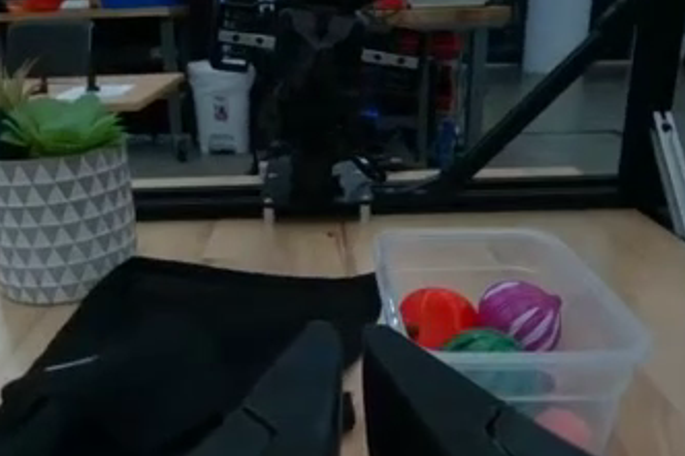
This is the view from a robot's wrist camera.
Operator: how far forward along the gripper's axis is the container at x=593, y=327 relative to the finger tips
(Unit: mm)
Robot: 228
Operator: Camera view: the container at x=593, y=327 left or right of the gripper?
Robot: right
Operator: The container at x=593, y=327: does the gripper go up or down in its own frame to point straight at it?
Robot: down
